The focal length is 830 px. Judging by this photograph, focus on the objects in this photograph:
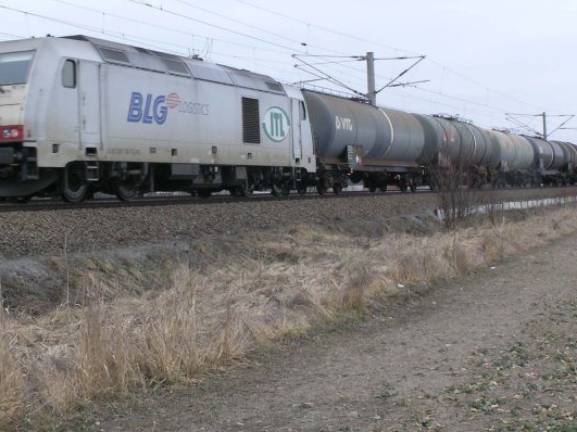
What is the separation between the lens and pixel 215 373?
24.0ft

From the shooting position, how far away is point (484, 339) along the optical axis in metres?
8.94

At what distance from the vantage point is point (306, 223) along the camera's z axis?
19518 millimetres

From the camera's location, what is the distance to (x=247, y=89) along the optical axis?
22101mm

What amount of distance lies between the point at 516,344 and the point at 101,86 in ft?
34.7

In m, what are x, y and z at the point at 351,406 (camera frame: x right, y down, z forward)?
(0.45, 1.37, 6.18)

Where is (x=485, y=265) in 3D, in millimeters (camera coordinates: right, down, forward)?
(3834, 948, 16759)

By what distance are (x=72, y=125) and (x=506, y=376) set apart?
10701mm

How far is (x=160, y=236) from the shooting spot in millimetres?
14550

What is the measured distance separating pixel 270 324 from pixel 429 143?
2633 centimetres

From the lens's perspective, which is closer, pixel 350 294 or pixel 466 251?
pixel 350 294

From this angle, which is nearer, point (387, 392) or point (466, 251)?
point (387, 392)

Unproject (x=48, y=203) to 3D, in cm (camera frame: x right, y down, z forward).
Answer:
(-468, -24, 1597)

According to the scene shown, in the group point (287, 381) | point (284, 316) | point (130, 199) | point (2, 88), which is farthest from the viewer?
point (130, 199)

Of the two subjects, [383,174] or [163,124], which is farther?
[383,174]

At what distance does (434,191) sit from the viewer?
92.8ft

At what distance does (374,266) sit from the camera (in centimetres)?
1355

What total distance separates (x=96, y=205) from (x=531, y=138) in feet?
128

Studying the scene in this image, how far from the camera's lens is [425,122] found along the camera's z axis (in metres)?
35.1

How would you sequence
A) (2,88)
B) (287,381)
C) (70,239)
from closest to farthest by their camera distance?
(287,381) → (70,239) → (2,88)

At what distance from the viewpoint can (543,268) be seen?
1637cm

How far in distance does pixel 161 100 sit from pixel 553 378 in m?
12.9

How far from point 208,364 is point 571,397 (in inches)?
116
